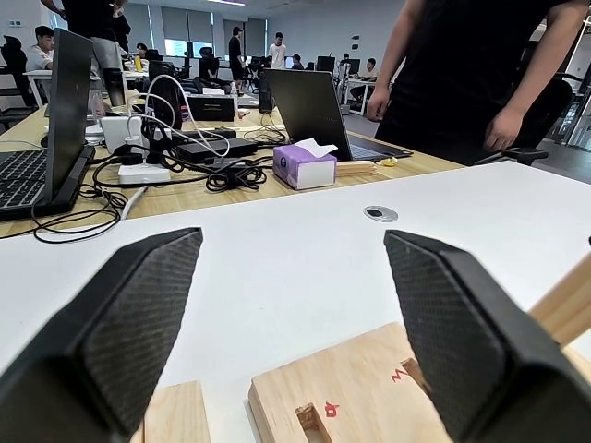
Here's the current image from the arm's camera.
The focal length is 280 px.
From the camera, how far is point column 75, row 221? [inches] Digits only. 17
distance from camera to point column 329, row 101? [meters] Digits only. 0.66
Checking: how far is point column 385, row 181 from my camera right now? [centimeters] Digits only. 68
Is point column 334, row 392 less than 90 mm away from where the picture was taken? no
